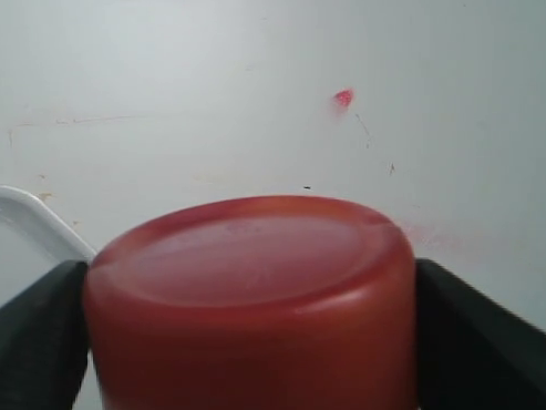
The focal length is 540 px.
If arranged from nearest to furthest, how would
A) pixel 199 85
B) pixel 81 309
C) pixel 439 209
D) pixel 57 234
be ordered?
pixel 81 309, pixel 57 234, pixel 199 85, pixel 439 209

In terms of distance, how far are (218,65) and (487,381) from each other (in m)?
0.295

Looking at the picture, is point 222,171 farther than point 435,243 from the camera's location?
No

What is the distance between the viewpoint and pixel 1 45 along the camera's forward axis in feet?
0.936

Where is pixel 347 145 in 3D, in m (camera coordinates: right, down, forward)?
(0.052, -0.042, 0.387)

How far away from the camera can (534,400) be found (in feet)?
0.243

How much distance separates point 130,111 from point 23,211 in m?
0.084

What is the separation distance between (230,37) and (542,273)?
0.314 metres

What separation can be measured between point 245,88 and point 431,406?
0.276 m

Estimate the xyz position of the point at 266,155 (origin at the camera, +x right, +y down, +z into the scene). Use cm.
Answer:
(-0.4, -3.2, 35.4)

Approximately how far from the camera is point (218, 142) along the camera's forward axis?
1.114 feet

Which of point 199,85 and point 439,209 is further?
point 439,209

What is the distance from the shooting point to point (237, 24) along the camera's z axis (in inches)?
14.24

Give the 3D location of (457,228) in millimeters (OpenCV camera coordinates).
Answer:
(139, 18, 425)

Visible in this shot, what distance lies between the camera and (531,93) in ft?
1.621

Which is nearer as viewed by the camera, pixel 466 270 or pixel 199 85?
pixel 199 85

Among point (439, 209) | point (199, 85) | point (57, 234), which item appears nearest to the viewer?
point (57, 234)

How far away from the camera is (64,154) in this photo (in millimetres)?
292

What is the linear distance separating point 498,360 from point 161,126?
26.8cm

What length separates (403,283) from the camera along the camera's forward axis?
111 millimetres

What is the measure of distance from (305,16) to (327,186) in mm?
125

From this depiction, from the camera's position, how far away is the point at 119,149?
0.307 meters

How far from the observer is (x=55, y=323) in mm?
98
